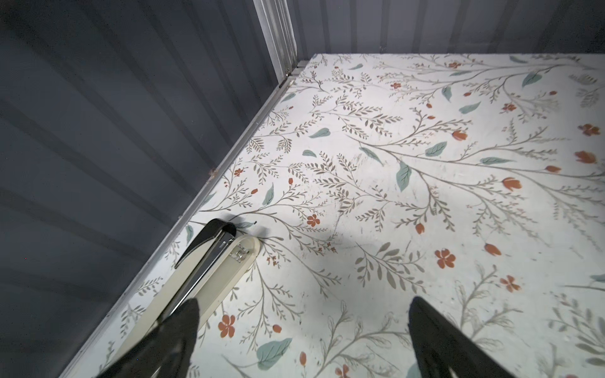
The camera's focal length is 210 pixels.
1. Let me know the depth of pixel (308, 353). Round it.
7 in
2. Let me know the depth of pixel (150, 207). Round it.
12 in
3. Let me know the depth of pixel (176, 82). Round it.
12 in
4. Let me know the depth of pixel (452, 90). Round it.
12 in
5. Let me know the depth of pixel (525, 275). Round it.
7 in
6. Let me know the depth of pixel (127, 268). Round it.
12 in
